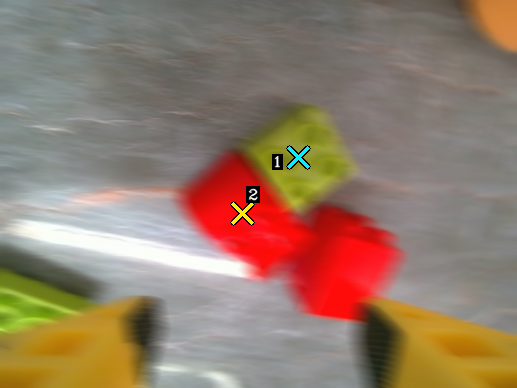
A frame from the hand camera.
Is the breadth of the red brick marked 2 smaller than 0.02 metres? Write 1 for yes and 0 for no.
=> 0
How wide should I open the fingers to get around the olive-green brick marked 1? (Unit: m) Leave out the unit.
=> 0.032
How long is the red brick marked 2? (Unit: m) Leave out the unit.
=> 0.050
